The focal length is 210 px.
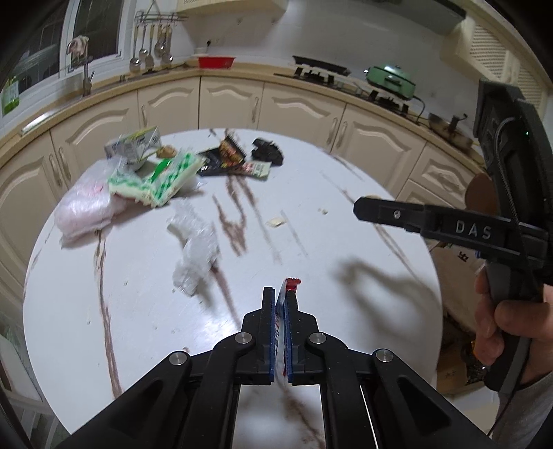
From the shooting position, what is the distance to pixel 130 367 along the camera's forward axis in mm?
139

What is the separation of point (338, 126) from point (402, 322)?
0.99m

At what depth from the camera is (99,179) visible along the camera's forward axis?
0.23 m

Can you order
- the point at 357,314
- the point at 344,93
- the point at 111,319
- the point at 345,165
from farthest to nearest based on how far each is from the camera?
the point at 344,93 → the point at 345,165 → the point at 357,314 → the point at 111,319

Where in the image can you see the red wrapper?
[281, 323]

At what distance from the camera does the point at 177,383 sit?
0.186ft

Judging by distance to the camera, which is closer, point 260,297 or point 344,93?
point 260,297

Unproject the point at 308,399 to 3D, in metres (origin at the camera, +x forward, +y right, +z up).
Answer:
(0.154, 0.025, -0.128)

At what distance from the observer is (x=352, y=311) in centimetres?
21.9

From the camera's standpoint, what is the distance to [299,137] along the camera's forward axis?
105.6 cm

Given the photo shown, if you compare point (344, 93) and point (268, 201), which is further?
point (344, 93)

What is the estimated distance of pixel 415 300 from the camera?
0.24m

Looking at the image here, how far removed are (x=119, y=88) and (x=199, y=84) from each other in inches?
21.30

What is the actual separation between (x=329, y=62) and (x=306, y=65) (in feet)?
1.59

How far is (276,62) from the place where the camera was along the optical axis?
1.25 meters

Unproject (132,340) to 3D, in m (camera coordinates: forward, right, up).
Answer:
(0.156, -0.132, -0.084)

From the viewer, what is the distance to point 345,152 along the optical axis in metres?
1.02

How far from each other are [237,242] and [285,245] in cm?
5.6
